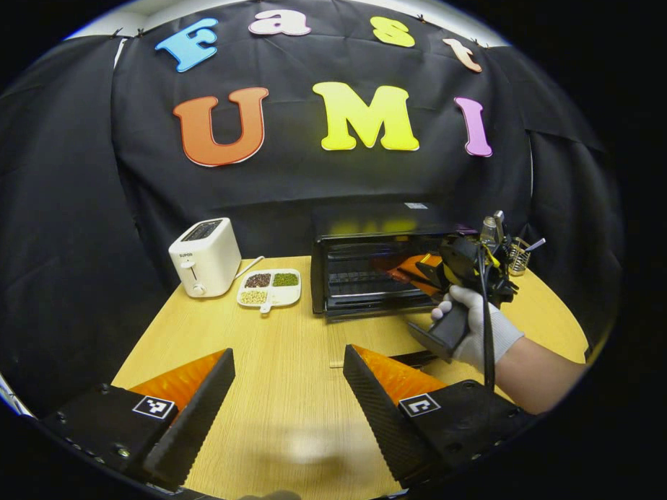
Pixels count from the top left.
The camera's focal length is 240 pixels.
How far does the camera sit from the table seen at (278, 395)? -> Approx. 283 millimetres.
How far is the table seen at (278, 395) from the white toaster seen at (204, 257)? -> Approx. 351 millimetres.
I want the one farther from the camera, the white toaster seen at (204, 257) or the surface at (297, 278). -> The surface at (297, 278).
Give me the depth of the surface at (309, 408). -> Approx. 264 millimetres.
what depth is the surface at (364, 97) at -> Approx. 596 millimetres.
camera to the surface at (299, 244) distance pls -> Approx. 750 millimetres.
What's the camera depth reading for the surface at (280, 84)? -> Approx. 530 millimetres.
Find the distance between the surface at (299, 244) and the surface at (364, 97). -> Approx. 609 millimetres.
